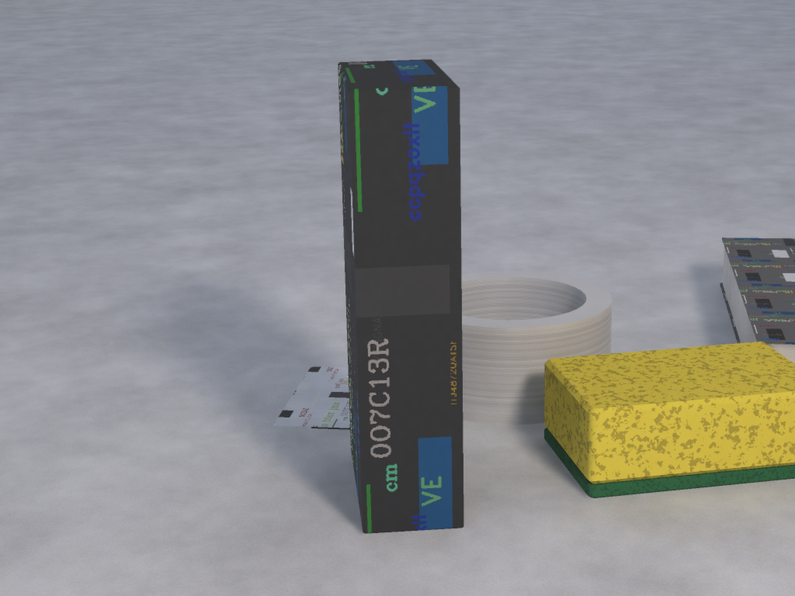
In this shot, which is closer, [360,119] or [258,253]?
[360,119]

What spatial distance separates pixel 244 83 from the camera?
74.10 inches

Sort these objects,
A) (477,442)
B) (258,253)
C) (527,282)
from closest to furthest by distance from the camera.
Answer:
(477,442)
(527,282)
(258,253)

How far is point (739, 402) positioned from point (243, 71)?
1.525 metres

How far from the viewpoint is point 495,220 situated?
1066mm

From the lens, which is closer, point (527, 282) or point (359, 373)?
point (359, 373)

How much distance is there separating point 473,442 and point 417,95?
196mm

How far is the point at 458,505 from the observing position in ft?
1.794

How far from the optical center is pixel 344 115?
54.3 centimetres

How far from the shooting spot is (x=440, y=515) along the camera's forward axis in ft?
1.796

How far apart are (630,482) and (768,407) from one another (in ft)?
0.214

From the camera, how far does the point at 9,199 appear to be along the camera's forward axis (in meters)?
1.179

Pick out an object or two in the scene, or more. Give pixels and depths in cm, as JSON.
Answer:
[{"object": "sponge", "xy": [672, 417], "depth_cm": 57.0}]

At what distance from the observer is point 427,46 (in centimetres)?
228.9

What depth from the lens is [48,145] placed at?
1437mm

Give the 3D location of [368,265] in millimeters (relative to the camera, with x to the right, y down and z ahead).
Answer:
(-11, -12, 517)

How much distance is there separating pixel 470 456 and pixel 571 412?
0.056 metres

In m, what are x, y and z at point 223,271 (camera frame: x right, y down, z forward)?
(-0.117, -0.018, 0.938)
